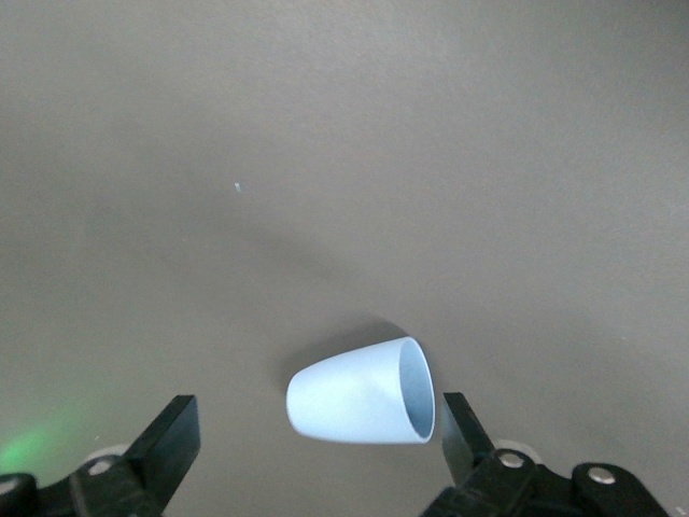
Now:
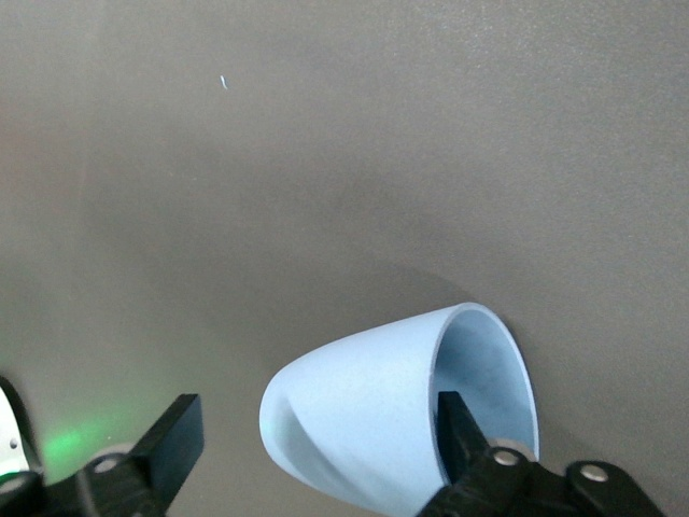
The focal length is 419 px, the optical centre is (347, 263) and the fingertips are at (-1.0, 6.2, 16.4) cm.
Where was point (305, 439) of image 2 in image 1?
[322, 429]
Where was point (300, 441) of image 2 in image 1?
[319, 430]
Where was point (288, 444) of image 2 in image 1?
[312, 433]
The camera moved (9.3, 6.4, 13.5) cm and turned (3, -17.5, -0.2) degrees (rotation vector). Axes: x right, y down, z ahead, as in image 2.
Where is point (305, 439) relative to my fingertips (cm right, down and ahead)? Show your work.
In image 1: (322, 429)
Lens distortion: small
Corrected for the turn = (322, 429) rotated by (-3, 17.5, 0.2) degrees = (452, 461)
Parallax in x = 452 - 305 = 147 px
Pixels from centre = 452 - 347 = 105 px
Depth = (focal length × move right - pixels from centre × move ahead) / parallax = (419 × 9.3 - 105 × 13.5) / 147 = (3896.7 - 1417.5) / 147 = 2479.2 / 147 = 16.9 cm
Right of the camera = (x - centre x) × depth / focal length = (305 - 347) × 16.9 / 419 = -1.7 cm
Down from the camera = (y - centre y) × depth / focal length = (439 - 263) × 16.9 / 419 = 7.1 cm
From the fingertips = (right, down, depth) - fingertips = (-1.7, 7.1, 16.9) - (-1.0, 6.2, 16.4) = (-0.7, 0.9, 0.5) cm
Would the fingertips close on that exact spot? yes
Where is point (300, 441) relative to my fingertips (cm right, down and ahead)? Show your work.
In image 1: (319, 430)
Lens distortion: small
Corrected for the turn = (319, 430) rotated by (-3, 17.5, 0.2) degrees = (449, 461)
Parallax in x = 449 - 300 = 149 px
Pixels from centre = 449 - 347 = 102 px
Depth = (focal length × move right - pixels from centre × move ahead) / parallax = (419 × 9.3 - 102 × 13.5) / 149 = (3896.7 - 1377) / 149 = 2519.7 / 149 = 16.9 cm
Right of the camera = (x - centre x) × depth / focal length = (300 - 347) × 16.9 / 419 = -1.9 cm
Down from the camera = (y - centre y) × depth / focal length = (441 - 263) × 16.9 / 419 = 7.2 cm
From the fingertips = (right, down, depth) - fingertips = (-1.9, 7.2, 16.9) - (-1.0, 6.2, 16.4) = (-0.9, 1.0, 0.5) cm
Would the fingertips close on that exact spot? maybe
